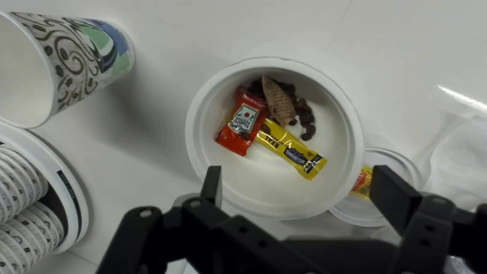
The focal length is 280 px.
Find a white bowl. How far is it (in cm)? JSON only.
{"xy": [273, 211], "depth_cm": 25.5}
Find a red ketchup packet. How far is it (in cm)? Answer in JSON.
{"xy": [244, 121], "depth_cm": 25.8}
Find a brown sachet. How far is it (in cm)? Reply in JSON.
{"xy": [278, 101], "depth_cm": 24.0}
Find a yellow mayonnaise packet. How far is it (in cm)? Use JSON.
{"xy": [292, 150], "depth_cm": 25.8}
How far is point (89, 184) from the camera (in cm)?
39.5
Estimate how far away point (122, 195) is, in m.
0.386
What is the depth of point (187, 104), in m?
0.296
